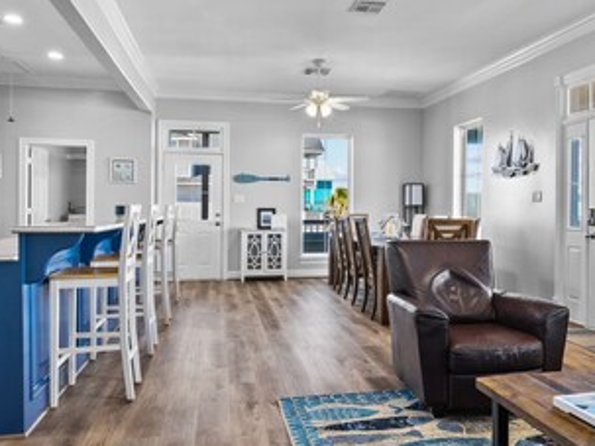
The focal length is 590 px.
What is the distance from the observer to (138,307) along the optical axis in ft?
17.9

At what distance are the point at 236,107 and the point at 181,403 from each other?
6063 mm

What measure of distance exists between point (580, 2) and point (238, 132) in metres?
5.20

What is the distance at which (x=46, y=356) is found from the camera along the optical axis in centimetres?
336

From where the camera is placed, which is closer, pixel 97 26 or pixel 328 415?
pixel 328 415

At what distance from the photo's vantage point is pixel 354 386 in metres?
3.60

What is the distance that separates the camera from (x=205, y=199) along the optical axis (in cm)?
878

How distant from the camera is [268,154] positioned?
886 centimetres

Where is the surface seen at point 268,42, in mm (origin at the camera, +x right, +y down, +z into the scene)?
(-294, -1892, 6132)

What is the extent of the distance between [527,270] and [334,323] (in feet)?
7.59

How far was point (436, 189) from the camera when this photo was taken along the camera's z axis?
8695mm

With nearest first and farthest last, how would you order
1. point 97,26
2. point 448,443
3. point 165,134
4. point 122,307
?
point 448,443, point 122,307, point 97,26, point 165,134

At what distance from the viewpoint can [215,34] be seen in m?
5.88

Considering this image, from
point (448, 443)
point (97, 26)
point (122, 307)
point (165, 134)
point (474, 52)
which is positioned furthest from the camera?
point (165, 134)

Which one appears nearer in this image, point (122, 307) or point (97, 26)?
point (122, 307)

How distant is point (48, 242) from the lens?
10.0 feet

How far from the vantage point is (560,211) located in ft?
18.3

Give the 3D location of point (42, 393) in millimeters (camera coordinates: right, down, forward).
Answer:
(-1348, 906, 3234)

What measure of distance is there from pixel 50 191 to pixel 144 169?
279cm

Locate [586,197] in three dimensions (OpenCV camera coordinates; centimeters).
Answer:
(266, -24, 523)

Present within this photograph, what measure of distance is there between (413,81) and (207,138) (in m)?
3.12

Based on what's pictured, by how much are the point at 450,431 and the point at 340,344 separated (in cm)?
184

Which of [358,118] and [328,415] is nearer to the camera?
[328,415]
